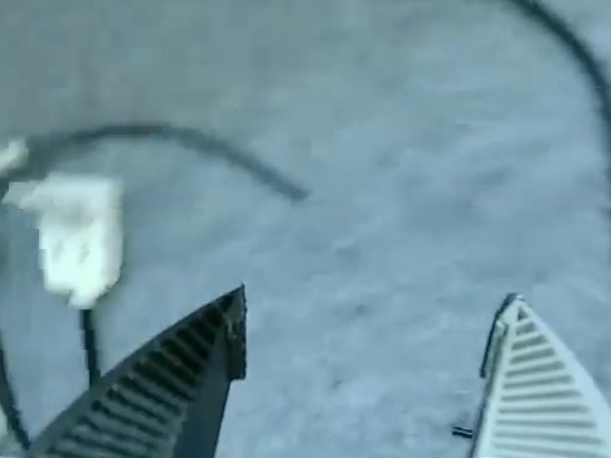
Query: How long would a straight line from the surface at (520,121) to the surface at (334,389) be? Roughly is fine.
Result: 14 cm
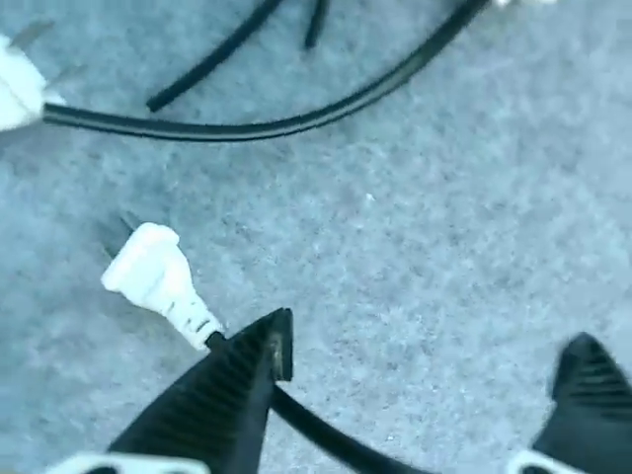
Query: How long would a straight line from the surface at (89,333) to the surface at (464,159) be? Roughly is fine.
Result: 14 cm
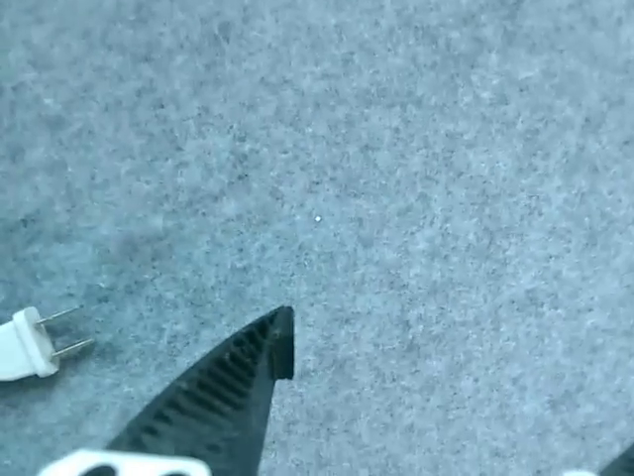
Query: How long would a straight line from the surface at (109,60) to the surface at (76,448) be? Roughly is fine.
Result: 14 cm
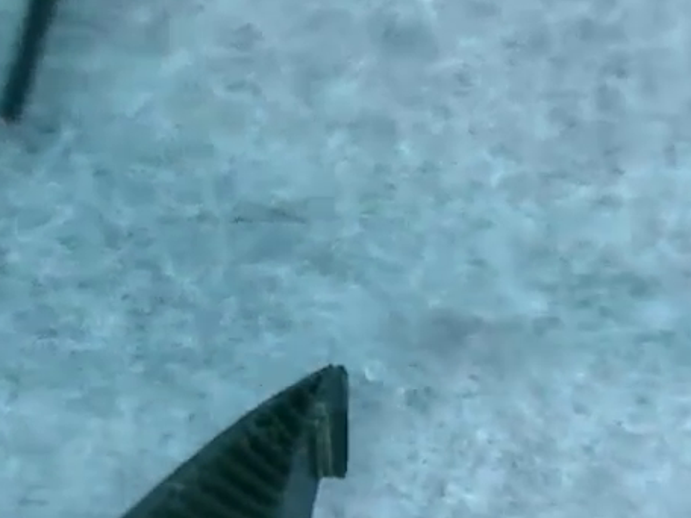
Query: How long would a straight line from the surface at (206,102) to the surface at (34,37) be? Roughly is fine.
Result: 3 cm
